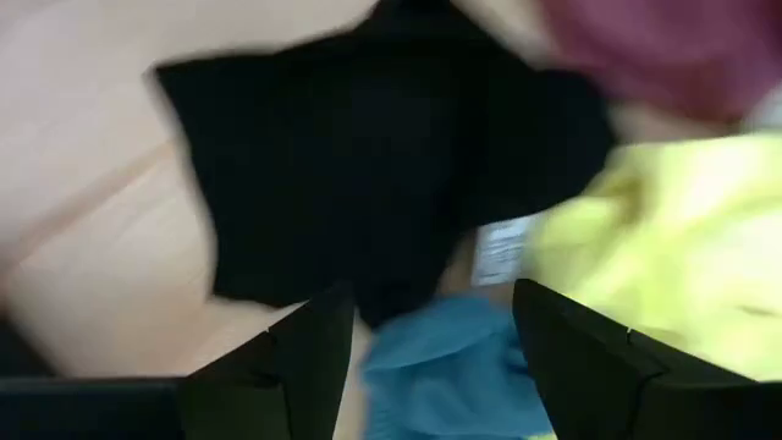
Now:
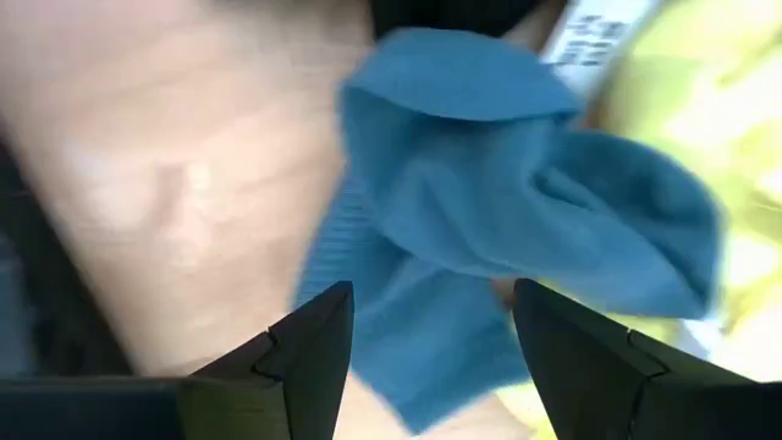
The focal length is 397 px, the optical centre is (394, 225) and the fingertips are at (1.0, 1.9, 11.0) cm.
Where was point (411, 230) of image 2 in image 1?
[429, 420]
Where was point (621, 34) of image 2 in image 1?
[526, 238]
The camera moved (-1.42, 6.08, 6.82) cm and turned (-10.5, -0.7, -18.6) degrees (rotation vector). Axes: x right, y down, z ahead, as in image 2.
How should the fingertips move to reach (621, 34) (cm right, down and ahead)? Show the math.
Same point in image 1: (526, 238)
Lens distortion: small
Corrected for the turn = (526, 238) rotated by (10.5, 0.7, 18.6) degrees = (532, 209)
Disparity in y = 209 - 34 = 175 px
Pixels from centre = 209 - 225 = -16 px
Depth = (focal length * move down - pixels from centre * move ahead) / disparity = (397 * 6.08 - (-16) * 6.82) / 175 = (2413.76 - (-109.12)) / 175 = 2522.88 / 175 = 14.4 cm
Right of the camera = (x - centre x) * depth / focal length = (621 - 394) * 14.4 / 397 = 8.2 cm
Down from the camera = (y - centre y) * depth / focal length = (34 - 225) * 14.4 / 397 = -6.9 cm
From the fingertips = (right, down, depth) - fingertips = (8.2, -6.9, 14.4) - (1.0, 1.9, 11.0) = (7.2, -8.8, 3.4) cm
Between the fingers? no
